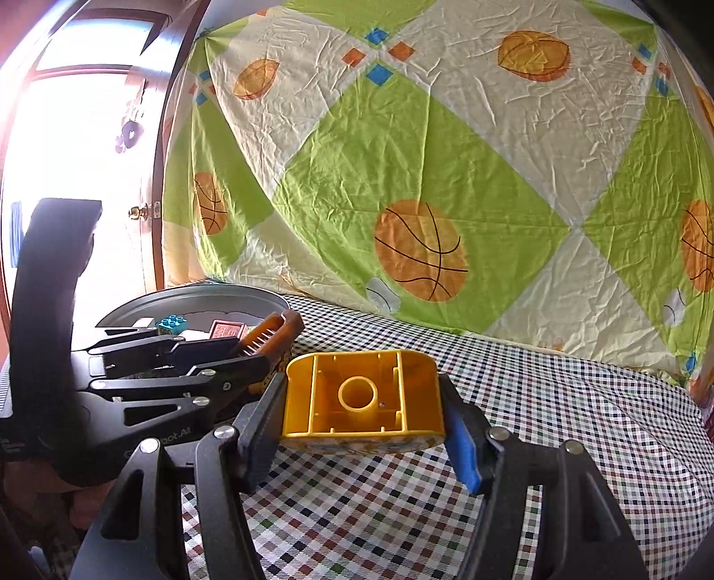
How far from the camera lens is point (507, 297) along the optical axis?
382 mm

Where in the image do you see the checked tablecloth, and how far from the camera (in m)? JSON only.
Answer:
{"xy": [558, 424], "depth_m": 0.223}

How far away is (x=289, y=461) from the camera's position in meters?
0.187

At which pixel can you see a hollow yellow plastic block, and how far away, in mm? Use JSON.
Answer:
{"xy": [364, 397], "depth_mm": 91}

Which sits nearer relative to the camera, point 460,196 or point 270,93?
point 460,196

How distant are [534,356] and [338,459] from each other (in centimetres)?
34.3

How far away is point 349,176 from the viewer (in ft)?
1.365

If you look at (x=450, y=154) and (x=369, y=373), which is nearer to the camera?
(x=369, y=373)

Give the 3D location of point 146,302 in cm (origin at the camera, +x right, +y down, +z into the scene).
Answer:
(-32.8, -0.7, 32.8)

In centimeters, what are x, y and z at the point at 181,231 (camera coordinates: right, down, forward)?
(-52.4, -22.1, 66.0)

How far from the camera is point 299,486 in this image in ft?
0.542

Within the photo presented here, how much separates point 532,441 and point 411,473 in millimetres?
128

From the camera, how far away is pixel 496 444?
0.066 metres

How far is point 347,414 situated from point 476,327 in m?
0.392

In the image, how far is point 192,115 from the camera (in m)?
0.519

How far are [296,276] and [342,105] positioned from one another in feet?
1.132

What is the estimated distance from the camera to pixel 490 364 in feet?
1.143

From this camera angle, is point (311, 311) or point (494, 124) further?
point (311, 311)

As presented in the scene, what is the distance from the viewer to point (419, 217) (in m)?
0.395
